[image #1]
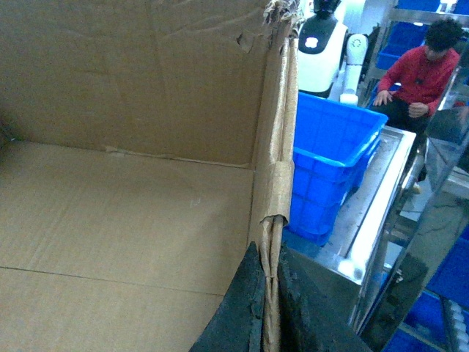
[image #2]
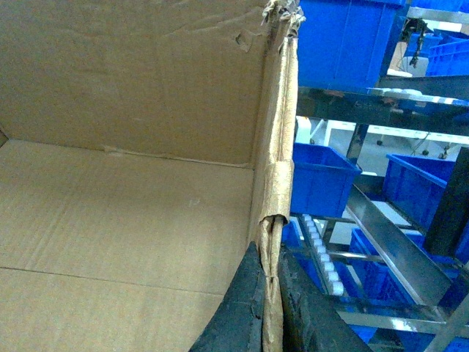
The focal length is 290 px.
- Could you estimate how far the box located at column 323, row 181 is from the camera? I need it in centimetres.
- Approx. 92.2 cm.
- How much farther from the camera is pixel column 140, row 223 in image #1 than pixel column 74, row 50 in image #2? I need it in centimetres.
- 5.4 cm.
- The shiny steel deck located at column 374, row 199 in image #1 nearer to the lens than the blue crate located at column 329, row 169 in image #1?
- No.
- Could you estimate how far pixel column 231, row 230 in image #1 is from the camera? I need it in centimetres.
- Approx. 28.3 cm.
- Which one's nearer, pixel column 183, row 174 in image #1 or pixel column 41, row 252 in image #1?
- Pixel column 41, row 252 in image #1.
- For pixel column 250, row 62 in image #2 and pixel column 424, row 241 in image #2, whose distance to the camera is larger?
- Pixel column 424, row 241 in image #2.
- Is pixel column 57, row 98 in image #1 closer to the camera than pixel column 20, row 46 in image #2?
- No.
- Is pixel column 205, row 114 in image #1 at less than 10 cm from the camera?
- No.
